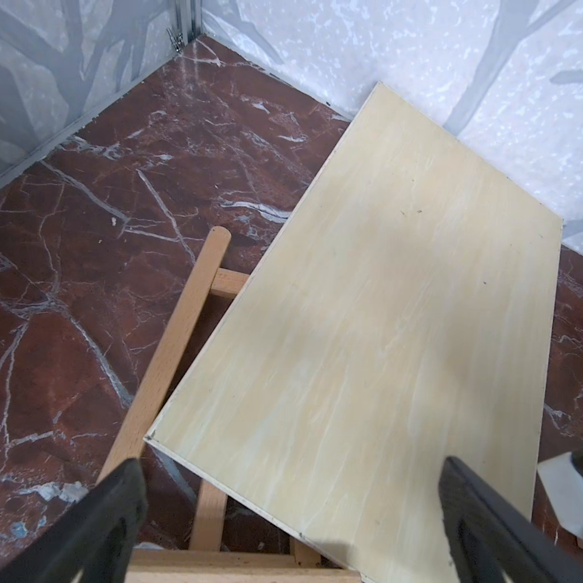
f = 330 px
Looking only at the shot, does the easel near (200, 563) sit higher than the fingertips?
no
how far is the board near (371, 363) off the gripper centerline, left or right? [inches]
right by 2.7 in
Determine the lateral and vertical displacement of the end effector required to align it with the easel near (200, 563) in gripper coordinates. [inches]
left by 2.1 in, down by 5.1 in
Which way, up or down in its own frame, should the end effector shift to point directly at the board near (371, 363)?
down
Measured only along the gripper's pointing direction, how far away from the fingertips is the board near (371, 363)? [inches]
approximately 6.2 in
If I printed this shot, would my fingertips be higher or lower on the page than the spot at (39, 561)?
higher
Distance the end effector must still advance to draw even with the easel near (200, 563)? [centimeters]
approximately 4.0 cm
